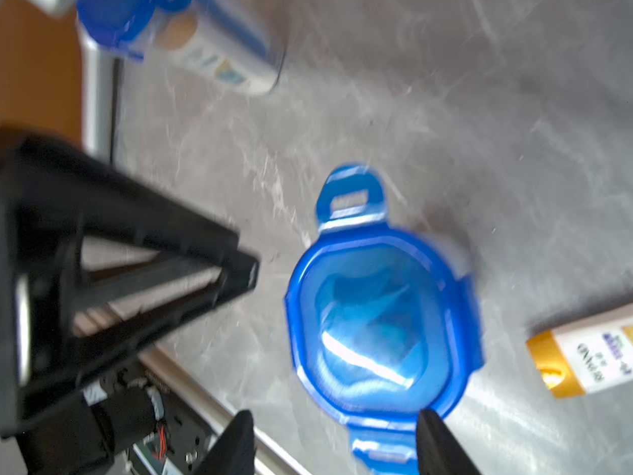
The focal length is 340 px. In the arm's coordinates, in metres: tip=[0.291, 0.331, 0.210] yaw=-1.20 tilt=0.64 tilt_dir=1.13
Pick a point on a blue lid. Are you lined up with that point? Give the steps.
Blue lid: pixel (381, 310)
Spot straight below the gripper: (391, 366)
Offset right in the picture ≈ -0.004 m
Offset up in the picture ≈ 0.021 m
Picture right, in the arm's axes = (cos(yaw), sin(yaw)) = (cos(-1.20), sin(-1.20)) = (0.362, -0.932)
Picture up, in the arm's axes = (-sin(yaw), cos(yaw)) = (0.932, 0.362)
Move = offset right × picture right + offset up × picture up = -0.004 × (0.362, -0.932) + 0.021 × (0.932, 0.362) = (0.018, 0.011) m
New position = tip + move = (0.291, 0.331) + (0.018, 0.011) = (0.309, 0.342) m
Length of the move = √(0.018² + 0.011²) = 0.021 m
Lined up (within 0.02 m)? 0.021 ≥ 0.02, so no
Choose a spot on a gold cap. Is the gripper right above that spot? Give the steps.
Gold cap: pixel (559, 379)
Spot straight below the gripper: (391, 366)
Offset right in the picture ≈ 0.073 m
Offset up in the picture ≈ -0.037 m
Picture right, in the arm's axes = (cos(yaw), sin(yaw)) = (cos(-1.20), sin(-1.20)) = (0.362, -0.932)
Picture up, in the arm's axes = (-sin(yaw), cos(yaw)) = (0.932, 0.362)
Move = offset right × picture right + offset up × picture up = 0.073 × (0.362, -0.932) + (-0.037) × (0.932, 0.362) = (-0.008, -0.081) m
New position = tip + move = (0.291, 0.331) + (-0.008, -0.081) = (0.283, 0.250) m
Length of the move = √((-0.008)² + (-0.081)²) = 0.081 m
Lined up (within 0.02 m)? 0.081 ≥ 0.02, so no
